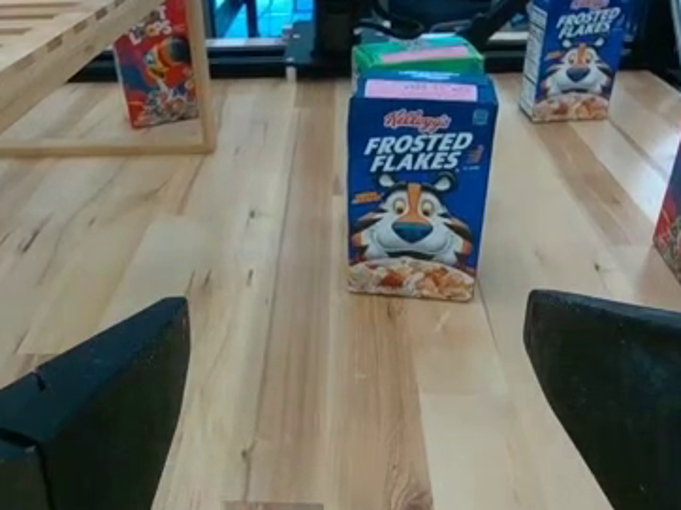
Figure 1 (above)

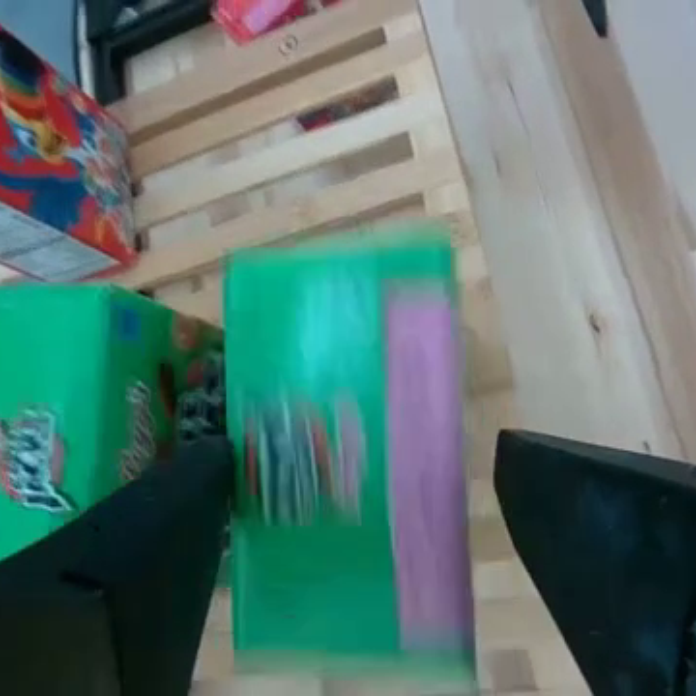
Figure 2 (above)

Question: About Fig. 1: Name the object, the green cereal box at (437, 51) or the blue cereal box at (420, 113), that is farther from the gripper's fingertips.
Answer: The green cereal box

